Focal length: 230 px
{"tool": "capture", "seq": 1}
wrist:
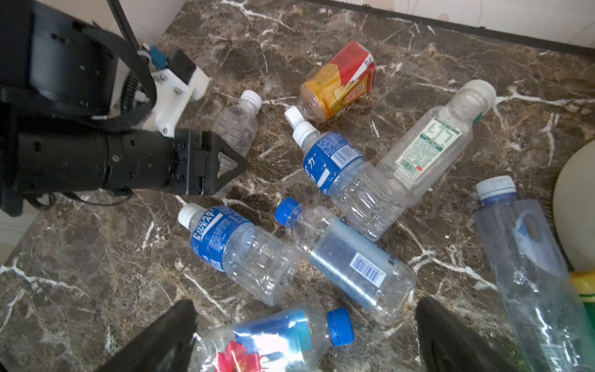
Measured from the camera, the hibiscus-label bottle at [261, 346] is nine inches away.
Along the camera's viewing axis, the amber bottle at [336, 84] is twelve inches out.
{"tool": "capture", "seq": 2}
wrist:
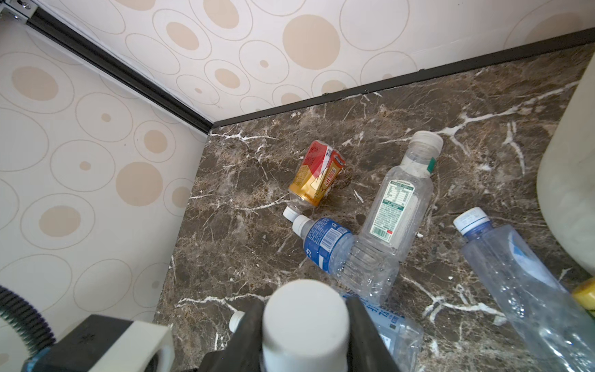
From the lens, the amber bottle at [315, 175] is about fourteen inches away.
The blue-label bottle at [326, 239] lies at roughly twelve inches from the camera.
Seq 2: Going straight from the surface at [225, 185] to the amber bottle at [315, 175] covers eleven inches.
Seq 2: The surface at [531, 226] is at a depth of ten inches.
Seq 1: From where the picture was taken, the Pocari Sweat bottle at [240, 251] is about ten inches away.
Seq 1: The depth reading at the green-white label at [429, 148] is nine inches.
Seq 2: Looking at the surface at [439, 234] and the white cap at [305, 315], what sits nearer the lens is the white cap at [305, 315].
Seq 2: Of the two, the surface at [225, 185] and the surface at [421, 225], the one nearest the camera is the surface at [421, 225].
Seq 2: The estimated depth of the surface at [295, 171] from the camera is eighteen inches.
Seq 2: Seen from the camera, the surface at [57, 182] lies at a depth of nineteen inches.
